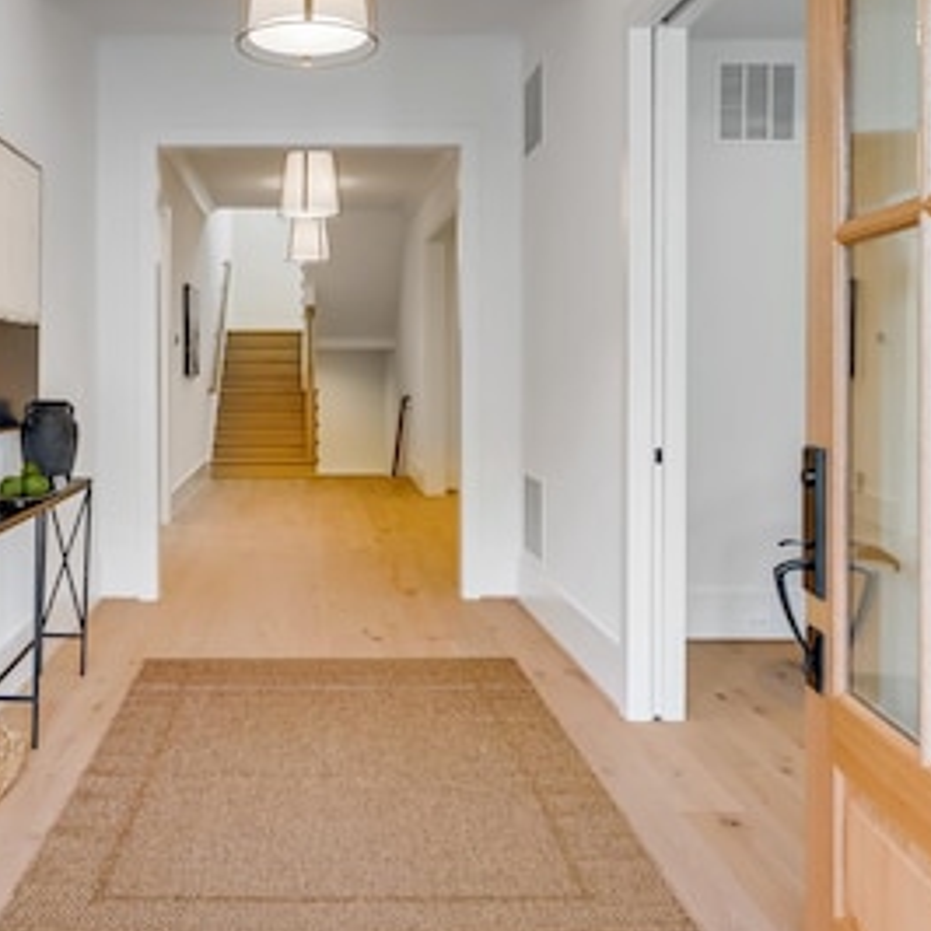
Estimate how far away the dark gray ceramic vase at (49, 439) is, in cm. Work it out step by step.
Edges: (51, 398), (51, 479)
Actual size ≈ 26.4 cm
Size in pixels = 479 − 398 = 81 px
Focal length ≈ 1120 px
Distance = focal length × actual size / size in pixels = 1120 × 26.4 / 81 = 365.0 cm
